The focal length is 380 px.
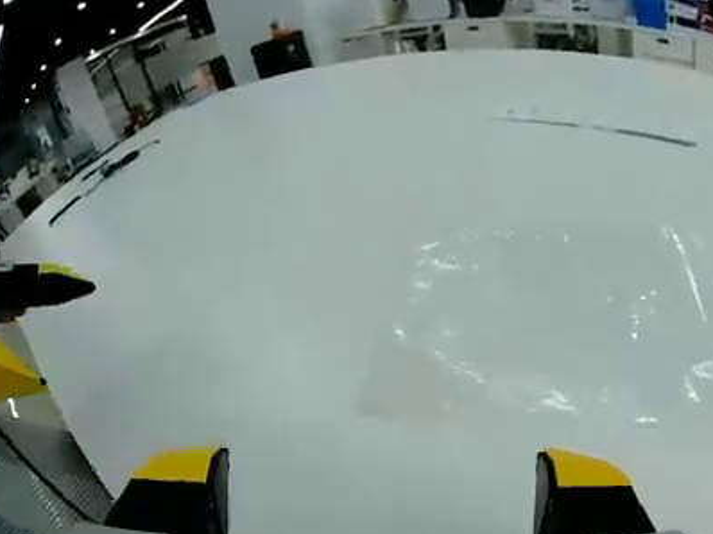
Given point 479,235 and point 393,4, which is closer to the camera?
point 479,235

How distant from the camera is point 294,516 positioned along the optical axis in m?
0.16

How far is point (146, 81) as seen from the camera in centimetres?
396.0

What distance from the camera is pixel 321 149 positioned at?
20.79 inches

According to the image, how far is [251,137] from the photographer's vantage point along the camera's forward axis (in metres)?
0.69

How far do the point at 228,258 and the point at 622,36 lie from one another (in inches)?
99.03

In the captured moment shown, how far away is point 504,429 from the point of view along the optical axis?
0.17 meters

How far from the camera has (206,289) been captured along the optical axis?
1.084ft

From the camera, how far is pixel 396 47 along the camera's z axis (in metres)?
2.35

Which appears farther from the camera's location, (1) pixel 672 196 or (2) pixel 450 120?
(2) pixel 450 120

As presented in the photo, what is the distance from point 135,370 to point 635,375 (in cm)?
35.9

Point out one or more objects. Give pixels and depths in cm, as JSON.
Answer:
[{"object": "zip bag", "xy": [556, 323], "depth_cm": 21.0}]

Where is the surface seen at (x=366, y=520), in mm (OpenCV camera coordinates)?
(3, 121, 152)

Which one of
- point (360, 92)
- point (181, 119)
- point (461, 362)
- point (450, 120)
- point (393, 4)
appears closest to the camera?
point (461, 362)

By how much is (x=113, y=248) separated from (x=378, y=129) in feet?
1.42

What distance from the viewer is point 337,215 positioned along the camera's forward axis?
0.37 metres

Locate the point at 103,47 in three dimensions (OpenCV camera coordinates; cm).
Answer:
(-337.8, -286.1, 352.8)

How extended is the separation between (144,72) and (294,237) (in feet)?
16.83
